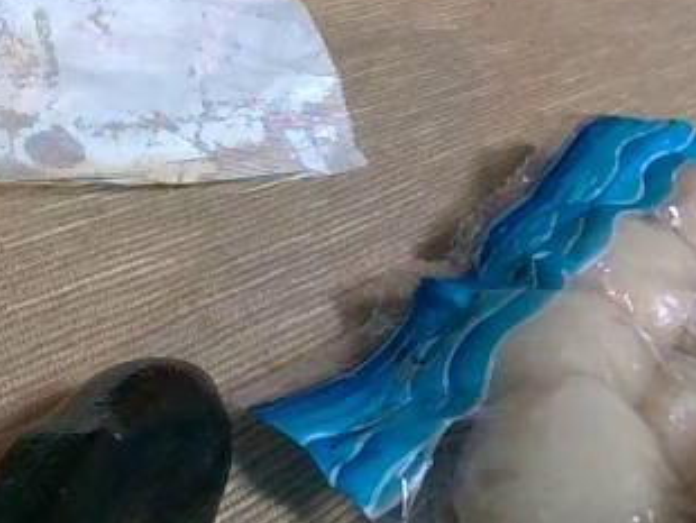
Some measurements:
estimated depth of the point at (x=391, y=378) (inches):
4.6
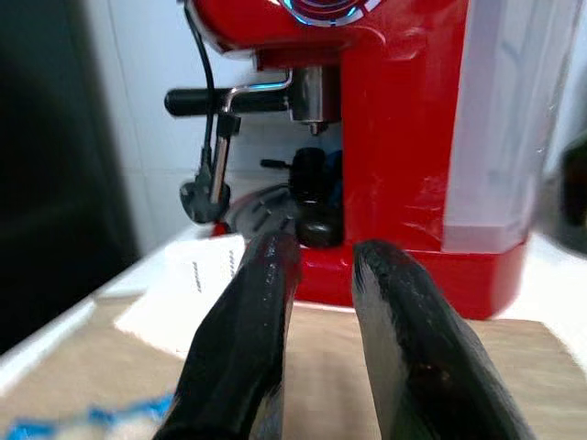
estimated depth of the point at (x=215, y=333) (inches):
2.5
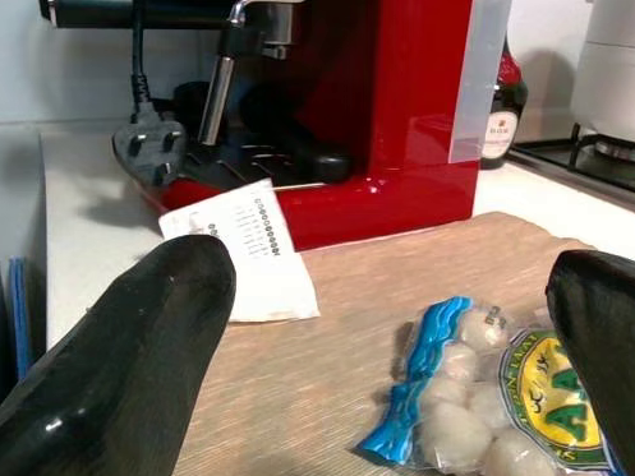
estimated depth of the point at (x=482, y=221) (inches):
17.1
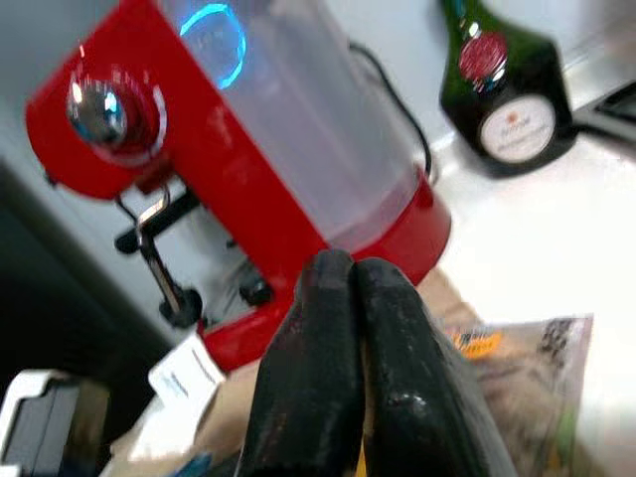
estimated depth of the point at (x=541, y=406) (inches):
6.3
